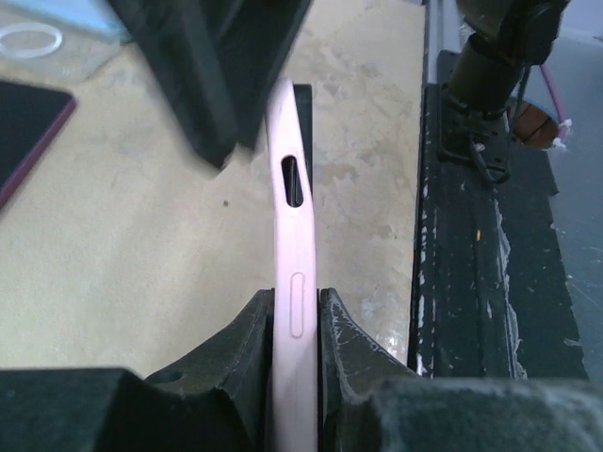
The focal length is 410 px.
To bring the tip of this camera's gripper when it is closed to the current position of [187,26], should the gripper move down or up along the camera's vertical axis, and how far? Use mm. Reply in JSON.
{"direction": "up", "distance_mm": 83}

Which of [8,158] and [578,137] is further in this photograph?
[578,137]

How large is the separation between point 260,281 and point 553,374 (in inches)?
7.59

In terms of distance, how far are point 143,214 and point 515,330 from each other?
26.2cm

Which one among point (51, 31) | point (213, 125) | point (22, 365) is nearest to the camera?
point (213, 125)

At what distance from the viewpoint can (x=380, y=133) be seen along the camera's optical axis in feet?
1.247

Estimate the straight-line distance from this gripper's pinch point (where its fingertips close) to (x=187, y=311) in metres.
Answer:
0.120

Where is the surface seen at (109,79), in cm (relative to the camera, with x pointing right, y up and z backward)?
(-17.1, 13.1, -36.9)

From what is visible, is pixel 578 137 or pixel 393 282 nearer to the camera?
pixel 393 282

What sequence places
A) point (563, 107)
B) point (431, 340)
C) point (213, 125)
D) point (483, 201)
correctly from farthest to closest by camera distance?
point (563, 107)
point (483, 201)
point (431, 340)
point (213, 125)

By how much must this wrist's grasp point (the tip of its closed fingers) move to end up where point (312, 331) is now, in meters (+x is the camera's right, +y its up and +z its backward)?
(0.003, -0.001, 0.044)

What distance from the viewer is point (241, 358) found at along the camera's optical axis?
0.275 feet

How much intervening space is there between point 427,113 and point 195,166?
0.234 metres

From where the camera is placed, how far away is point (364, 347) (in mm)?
89

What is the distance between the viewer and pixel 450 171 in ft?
1.158

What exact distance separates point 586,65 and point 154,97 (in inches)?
21.63

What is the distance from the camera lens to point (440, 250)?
0.297 meters

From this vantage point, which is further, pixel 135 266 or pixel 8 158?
pixel 8 158

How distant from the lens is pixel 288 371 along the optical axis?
0.100 metres

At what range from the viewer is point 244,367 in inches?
3.06

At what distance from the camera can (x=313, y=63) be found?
43.8 centimetres

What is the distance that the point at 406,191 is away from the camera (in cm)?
33.6

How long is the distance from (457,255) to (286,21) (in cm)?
21.4

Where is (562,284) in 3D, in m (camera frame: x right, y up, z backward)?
(0.193, -0.043, -0.286)

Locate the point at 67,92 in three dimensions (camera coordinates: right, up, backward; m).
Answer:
(-0.192, 0.109, -0.340)

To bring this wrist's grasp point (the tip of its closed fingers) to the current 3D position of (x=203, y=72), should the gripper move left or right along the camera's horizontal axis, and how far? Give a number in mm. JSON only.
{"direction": "left", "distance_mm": 28}

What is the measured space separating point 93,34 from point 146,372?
349 millimetres
